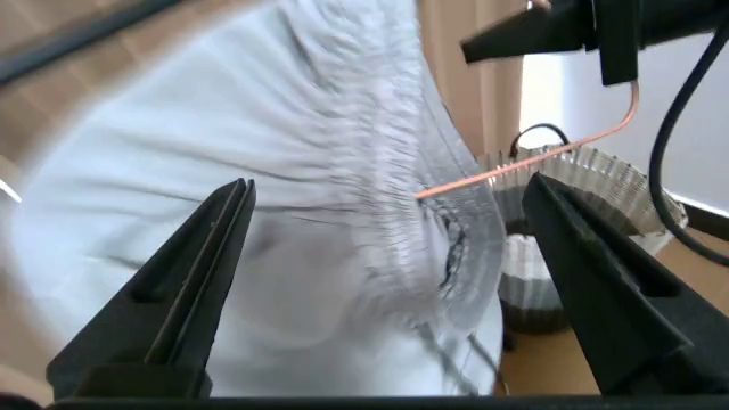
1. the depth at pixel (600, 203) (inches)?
36.7 in
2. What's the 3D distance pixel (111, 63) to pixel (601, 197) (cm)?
108.6 cm
